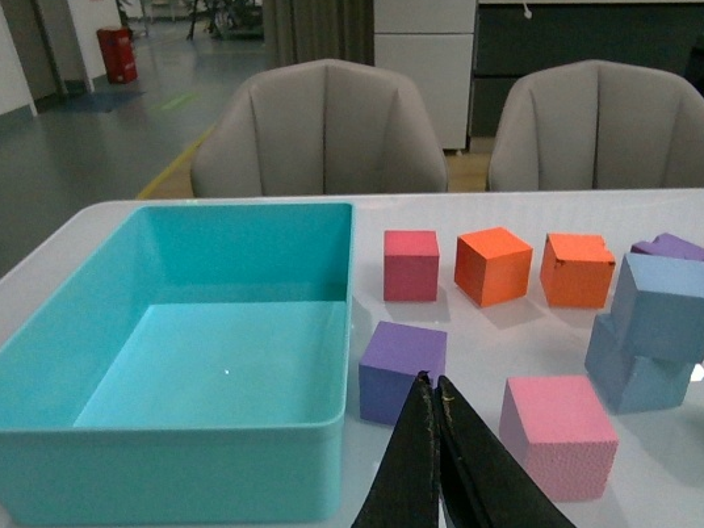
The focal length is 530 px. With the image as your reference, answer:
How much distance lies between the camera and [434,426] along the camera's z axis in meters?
0.08

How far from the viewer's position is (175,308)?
58.5 cm

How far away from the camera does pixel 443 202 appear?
832mm

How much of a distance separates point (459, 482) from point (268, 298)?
0.53 m

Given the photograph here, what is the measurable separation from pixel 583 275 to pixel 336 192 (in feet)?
2.06

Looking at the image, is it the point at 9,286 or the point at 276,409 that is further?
the point at 9,286

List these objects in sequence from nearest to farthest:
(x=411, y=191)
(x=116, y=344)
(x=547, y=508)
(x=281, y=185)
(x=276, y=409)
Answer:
(x=547, y=508), (x=276, y=409), (x=116, y=344), (x=411, y=191), (x=281, y=185)

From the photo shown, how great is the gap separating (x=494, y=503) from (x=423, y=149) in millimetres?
921

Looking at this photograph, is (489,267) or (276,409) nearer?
(276,409)

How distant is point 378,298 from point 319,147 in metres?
0.55

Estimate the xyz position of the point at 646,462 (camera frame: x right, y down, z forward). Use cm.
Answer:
(22.2, 15.0, 38.3)

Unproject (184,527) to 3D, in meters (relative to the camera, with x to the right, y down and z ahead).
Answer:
(-0.112, 0.177, 0.354)

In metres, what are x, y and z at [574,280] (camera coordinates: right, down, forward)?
(0.232, 0.017, 0.538)

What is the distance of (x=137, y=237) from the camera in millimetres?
563

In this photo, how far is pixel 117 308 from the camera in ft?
1.69

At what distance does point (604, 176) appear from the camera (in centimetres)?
103.3

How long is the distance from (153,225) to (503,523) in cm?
57.8

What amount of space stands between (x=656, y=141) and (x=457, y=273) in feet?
2.13

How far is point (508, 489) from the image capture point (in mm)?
68

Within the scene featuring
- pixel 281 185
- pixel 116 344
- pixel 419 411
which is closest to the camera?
pixel 419 411

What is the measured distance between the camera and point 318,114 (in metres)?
1.05

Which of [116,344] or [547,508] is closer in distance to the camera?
[547,508]

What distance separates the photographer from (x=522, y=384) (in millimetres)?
374
